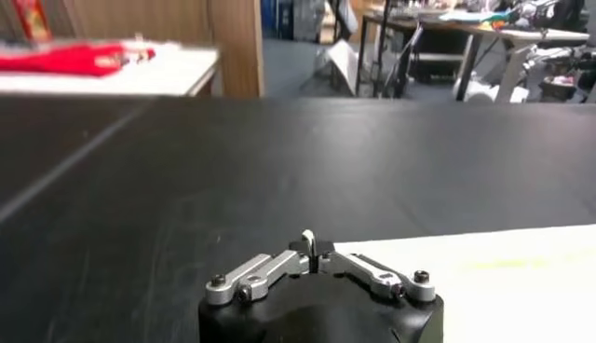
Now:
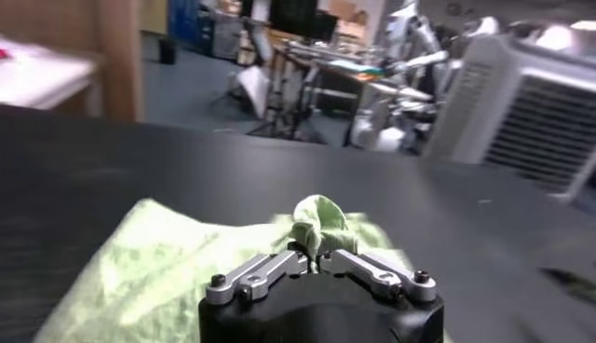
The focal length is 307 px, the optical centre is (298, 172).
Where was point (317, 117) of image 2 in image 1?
[414, 87]
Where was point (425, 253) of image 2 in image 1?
out of view
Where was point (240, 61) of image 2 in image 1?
[322, 40]
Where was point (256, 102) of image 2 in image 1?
[348, 77]
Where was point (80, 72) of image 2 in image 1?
[211, 59]
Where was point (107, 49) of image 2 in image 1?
[224, 37]
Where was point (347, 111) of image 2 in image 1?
[449, 75]
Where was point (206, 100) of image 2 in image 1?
[296, 83]
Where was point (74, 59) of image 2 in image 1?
[204, 49]
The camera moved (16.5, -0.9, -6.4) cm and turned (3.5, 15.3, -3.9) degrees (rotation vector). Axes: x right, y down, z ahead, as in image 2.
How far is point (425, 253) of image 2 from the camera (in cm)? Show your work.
Match in image 1: out of view, so can't triangulate
Depth by eye ≈ 41.7 cm
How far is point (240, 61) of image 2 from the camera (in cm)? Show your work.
Match in image 1: (322, 40)
Lens distortion: small
Corrected for the turn = (322, 40) rotated by (-3.5, -15.3, 3.9) degrees = (248, 60)
Shift in x = 248 − 240 = 8 px, too small to triangulate
Depth by eye ≈ 577.0 cm
